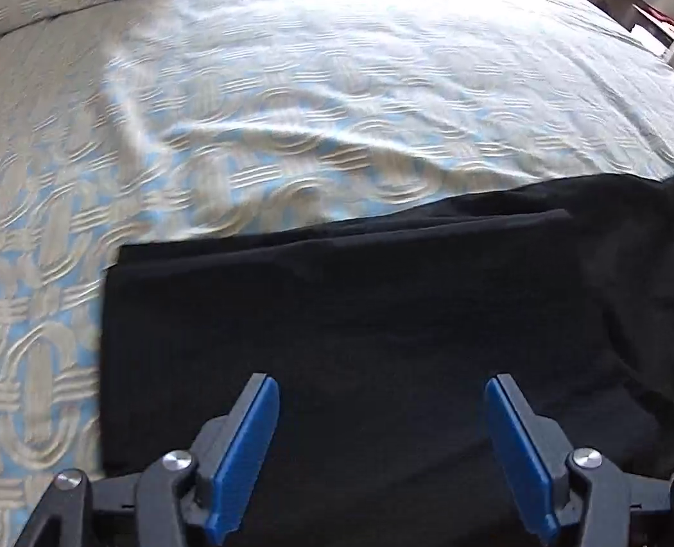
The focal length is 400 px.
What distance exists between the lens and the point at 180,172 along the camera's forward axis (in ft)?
0.797

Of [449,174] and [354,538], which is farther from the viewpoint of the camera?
[449,174]

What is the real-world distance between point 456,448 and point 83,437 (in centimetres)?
18.4

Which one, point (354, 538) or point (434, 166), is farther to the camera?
point (434, 166)

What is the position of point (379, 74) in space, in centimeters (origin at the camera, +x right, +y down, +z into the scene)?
(3.4, -17.7, 31.5)

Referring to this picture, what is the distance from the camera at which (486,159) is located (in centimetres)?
26.6

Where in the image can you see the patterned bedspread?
[12,237]

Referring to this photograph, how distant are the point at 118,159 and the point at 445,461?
28.3 cm

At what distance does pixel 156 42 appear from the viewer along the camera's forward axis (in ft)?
1.120

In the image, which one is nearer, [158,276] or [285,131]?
[158,276]

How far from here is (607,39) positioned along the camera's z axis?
1.630 ft

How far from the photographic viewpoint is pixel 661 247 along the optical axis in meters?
0.218

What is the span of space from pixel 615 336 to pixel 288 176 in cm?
22.6

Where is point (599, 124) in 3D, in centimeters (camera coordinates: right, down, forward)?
(26.7, -15.9, 32.0)

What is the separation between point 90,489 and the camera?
0.216 ft

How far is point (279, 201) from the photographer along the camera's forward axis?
23.1cm

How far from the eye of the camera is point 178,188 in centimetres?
23.5

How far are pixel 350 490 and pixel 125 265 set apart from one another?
0.538 ft
